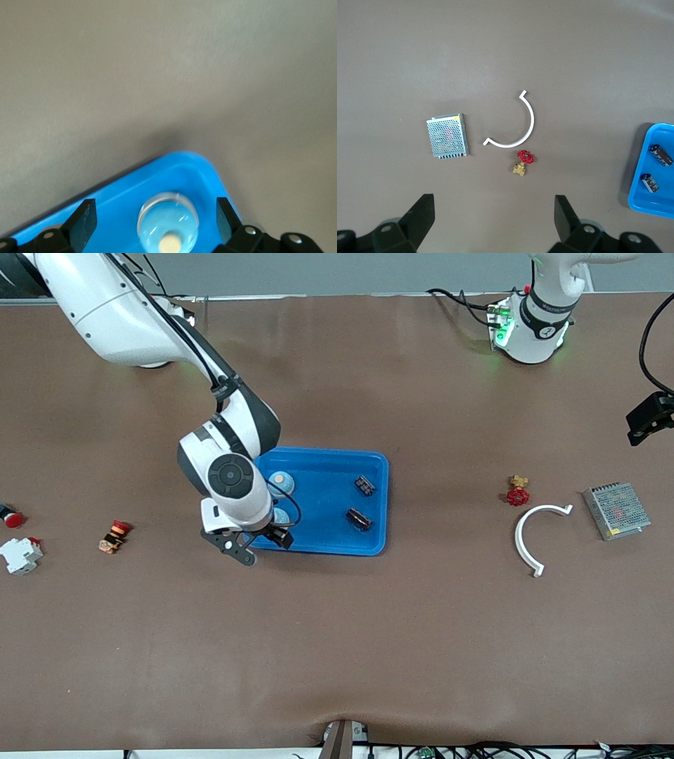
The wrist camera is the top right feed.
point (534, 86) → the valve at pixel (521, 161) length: 0.224 metres
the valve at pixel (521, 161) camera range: 0.615 metres
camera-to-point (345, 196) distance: 0.679 metres
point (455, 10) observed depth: 0.574 metres
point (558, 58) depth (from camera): 0.575 metres
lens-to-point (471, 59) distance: 0.591 metres
